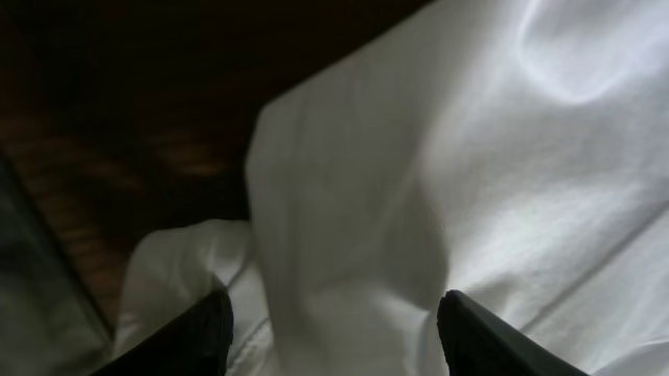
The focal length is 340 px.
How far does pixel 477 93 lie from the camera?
103 mm

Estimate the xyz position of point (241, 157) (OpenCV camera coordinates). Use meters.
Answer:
(-0.028, -0.009, 0.100)

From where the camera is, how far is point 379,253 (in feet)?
0.377

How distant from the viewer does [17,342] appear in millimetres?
88

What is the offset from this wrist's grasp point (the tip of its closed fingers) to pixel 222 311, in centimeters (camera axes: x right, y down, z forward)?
(-2.9, -0.2, -0.7)

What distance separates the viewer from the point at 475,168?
113mm

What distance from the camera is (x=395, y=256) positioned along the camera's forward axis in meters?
0.117

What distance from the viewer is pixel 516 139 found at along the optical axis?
113 millimetres

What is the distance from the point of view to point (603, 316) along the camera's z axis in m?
0.153

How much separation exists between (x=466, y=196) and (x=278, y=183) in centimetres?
6.3

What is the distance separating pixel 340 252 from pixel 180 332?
5.5cm

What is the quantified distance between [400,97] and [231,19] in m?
0.051

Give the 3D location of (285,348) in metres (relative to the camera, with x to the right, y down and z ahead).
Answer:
(-0.018, 0.056, 0.119)

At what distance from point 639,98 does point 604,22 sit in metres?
0.034

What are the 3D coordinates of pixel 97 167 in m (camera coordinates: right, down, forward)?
(-0.066, -0.006, 0.092)

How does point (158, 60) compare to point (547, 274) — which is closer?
point (158, 60)

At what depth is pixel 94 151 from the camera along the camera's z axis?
91 millimetres

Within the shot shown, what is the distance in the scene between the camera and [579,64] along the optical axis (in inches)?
4.30

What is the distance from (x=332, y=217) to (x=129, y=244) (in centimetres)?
6.2

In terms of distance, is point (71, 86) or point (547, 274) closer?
point (71, 86)

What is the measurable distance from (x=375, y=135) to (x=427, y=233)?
0.128 ft

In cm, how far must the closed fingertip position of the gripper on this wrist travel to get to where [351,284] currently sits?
2.1

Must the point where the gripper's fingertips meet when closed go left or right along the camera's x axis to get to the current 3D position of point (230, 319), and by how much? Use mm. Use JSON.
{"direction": "left", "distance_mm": 30}

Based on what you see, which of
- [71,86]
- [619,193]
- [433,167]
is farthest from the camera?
[619,193]

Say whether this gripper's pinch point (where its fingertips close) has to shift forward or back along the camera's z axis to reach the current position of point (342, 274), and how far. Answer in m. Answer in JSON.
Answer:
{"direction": "forward", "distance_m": 0.018}

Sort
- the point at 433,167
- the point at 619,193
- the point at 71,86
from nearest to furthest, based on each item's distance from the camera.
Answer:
1. the point at 71,86
2. the point at 433,167
3. the point at 619,193

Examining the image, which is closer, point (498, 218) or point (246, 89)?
point (246, 89)
